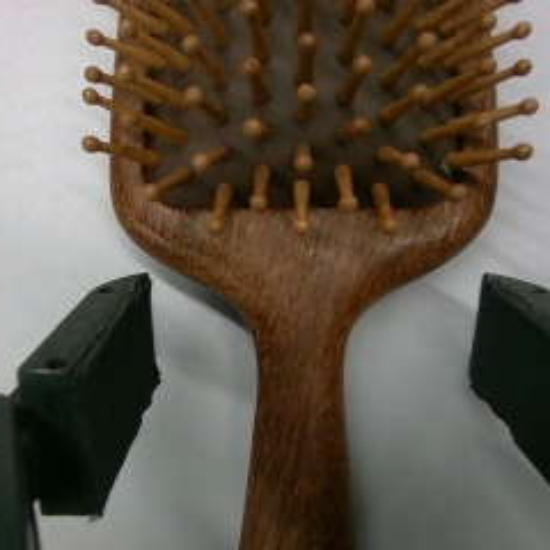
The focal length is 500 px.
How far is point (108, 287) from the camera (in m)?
0.089
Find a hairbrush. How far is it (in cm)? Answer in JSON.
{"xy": [301, 147], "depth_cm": 8.3}
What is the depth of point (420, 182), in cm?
8.4
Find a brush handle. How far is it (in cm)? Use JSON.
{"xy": [299, 519], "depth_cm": 9.4}
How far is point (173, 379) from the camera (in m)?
0.117
